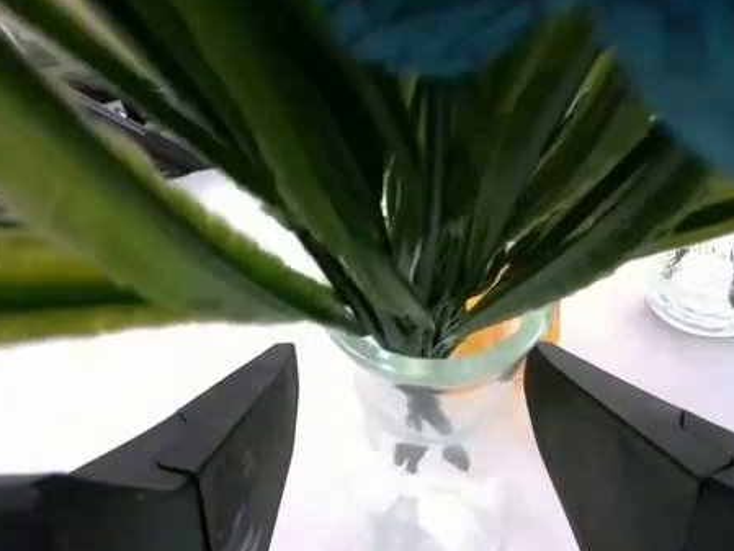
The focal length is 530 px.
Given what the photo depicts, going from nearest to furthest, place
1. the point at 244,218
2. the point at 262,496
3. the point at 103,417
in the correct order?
the point at 262,496 → the point at 103,417 → the point at 244,218

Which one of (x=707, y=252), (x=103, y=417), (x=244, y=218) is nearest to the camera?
(x=707, y=252)

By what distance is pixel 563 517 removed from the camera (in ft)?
0.67

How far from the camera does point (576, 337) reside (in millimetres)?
277

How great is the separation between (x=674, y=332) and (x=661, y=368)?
28mm

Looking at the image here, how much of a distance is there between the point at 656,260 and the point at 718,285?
0.03 metres

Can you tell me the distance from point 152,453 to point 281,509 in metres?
0.18

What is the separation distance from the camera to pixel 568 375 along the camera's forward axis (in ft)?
0.29

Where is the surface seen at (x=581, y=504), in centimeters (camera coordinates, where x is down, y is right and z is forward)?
(3.6, 3.4, 8.4)

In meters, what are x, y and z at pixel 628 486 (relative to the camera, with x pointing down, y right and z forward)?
(0.028, 0.035, 0.071)

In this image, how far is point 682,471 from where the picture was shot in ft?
0.20

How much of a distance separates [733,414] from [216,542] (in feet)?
0.81

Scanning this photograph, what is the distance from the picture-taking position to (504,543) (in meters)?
0.20

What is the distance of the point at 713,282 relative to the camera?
241 millimetres

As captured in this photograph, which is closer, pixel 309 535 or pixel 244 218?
pixel 309 535

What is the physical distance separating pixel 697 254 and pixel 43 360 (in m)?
0.36

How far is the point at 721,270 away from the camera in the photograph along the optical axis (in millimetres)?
235

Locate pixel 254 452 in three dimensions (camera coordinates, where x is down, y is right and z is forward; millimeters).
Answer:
(25, -16, 75)

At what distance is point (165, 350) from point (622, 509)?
281 millimetres

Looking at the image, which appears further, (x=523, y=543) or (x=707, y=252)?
(x=707, y=252)

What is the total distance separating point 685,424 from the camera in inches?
2.73

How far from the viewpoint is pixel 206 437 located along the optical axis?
0.07 metres

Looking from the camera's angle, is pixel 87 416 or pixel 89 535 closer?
pixel 89 535
